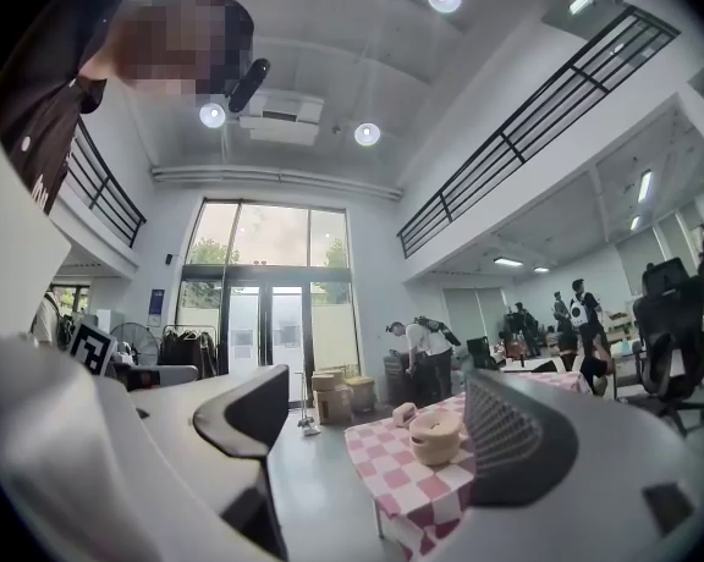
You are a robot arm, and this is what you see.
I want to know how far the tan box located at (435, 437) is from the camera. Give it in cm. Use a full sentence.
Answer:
The camera sees the tan box located at (435, 437) at a depth of 39.6 cm.
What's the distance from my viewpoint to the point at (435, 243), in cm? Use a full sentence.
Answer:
The distance between the lens and the point at (435, 243) is 309.7 cm.
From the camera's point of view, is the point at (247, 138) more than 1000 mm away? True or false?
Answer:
True
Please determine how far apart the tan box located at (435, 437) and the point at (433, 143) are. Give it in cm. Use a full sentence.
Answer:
Measured point to point, the tan box located at (435, 437) and the point at (433, 143) are 465.9 cm apart.
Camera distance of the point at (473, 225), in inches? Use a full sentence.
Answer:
The camera sees the point at (473, 225) at a depth of 90.4 in.
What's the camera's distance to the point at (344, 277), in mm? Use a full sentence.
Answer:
Looking through the camera, the point at (344, 277) is about 4033 mm away.
